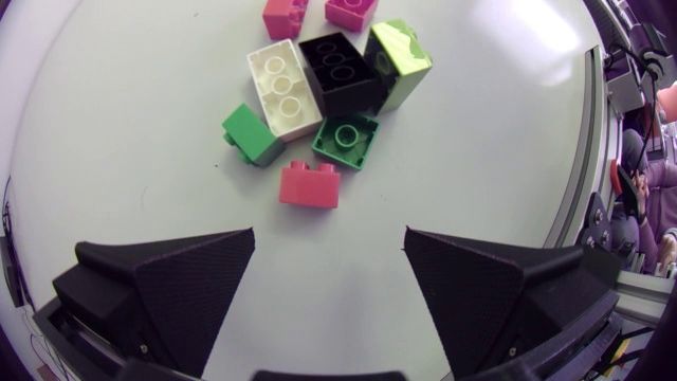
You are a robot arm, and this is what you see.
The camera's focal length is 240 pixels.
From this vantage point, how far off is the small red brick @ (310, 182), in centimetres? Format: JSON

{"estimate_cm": 12.7}

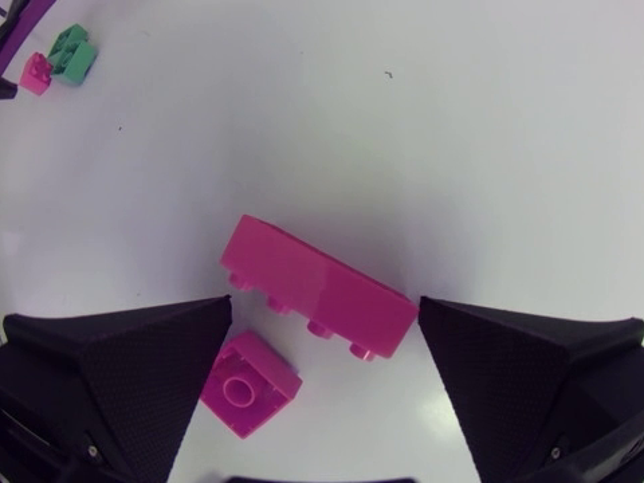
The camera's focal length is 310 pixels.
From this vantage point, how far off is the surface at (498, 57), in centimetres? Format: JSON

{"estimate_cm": 11.6}

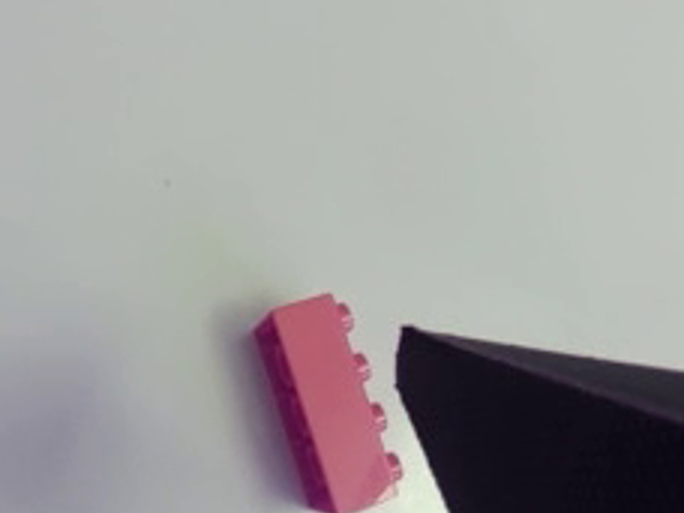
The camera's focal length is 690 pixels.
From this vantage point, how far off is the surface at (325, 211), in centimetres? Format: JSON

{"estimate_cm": 23.8}

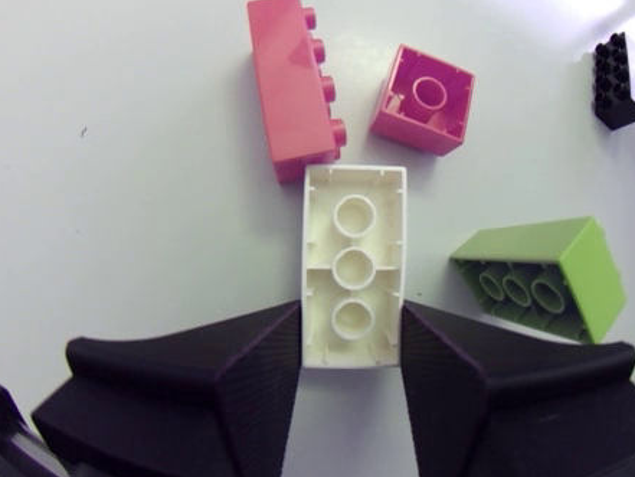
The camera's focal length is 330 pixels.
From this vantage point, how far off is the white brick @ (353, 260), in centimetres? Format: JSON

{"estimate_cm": 10.2}

